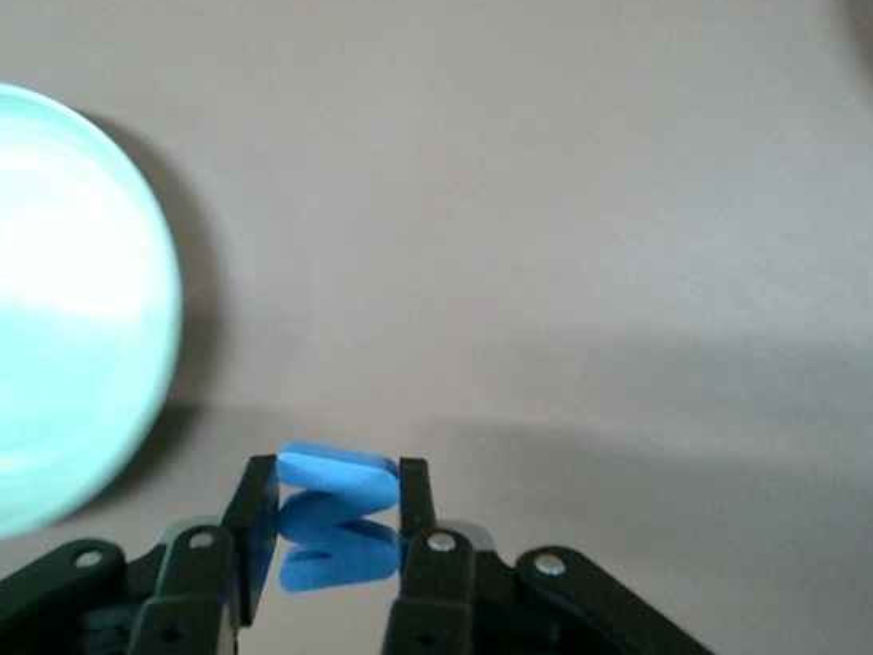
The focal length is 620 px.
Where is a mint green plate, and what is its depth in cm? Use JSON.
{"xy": [21, 291], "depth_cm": 28.8}
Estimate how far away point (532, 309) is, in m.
0.267
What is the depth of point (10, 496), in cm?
27.3
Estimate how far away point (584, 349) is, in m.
0.264
